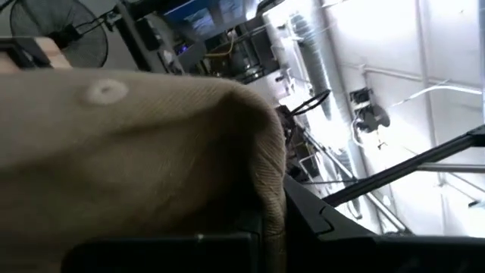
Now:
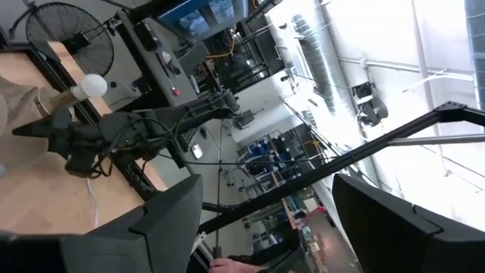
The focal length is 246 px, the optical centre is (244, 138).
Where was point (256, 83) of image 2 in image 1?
[250, 83]
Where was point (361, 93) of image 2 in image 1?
[359, 99]
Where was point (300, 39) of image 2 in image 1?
[299, 42]
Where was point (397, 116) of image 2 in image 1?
[394, 123]
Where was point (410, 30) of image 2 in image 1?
[413, 38]
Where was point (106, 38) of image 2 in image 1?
[101, 32]
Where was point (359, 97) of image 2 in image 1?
[356, 103]
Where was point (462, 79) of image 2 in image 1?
[468, 91]
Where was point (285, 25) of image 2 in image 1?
[283, 26]
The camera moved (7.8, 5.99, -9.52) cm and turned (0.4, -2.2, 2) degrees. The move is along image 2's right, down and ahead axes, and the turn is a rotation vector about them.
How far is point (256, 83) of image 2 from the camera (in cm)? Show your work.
Same point in image 1: (250, 83)
Lens distortion: small
Corrected for the turn = (250, 83) rotated by (-0.4, 2.2, -2) degrees = (258, 84)
Parallax in x = 258 − 256 = 2 px, too small to triangulate
Depth by eye ≈ 521.3 cm
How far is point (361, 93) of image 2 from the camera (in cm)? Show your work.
Same point in image 1: (359, 99)
Lens distortion: small
Corrected for the turn = (359, 99) rotated by (-0.4, 2.2, -2) degrees = (369, 96)
Parallax in x = 369 − 361 = 8 px, too small to triangulate
Depth by eye ≈ 413.0 cm
